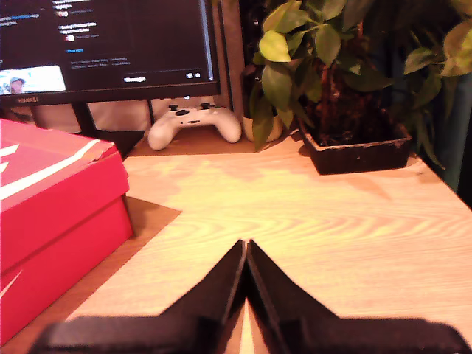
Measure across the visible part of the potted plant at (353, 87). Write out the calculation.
Physical size ≈ 25.0 cm
Edge pixels: (253, 87), (453, 87)
Apparent size = 453 − 253 = 200 px
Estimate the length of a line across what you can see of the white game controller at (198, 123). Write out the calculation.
Physical size ≈ 14.7 cm
Edge pixels: (150, 129), (237, 120)
Apparent size = √((237 − 150)² + (129 − 120)²) = 87 px
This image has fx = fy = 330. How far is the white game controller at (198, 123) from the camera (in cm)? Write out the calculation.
Distance = focal length × physical size ÷ apparent size = 330 × 14.7 ÷ 87 = 55.8 cm
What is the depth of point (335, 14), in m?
0.354
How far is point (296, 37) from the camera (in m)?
0.382
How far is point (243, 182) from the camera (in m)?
0.454
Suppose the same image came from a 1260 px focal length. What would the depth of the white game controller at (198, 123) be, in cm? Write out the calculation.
Distance = focal length × physical size ÷ apparent size = 1260 × 14.7 ÷ 87 = 212.9 cm
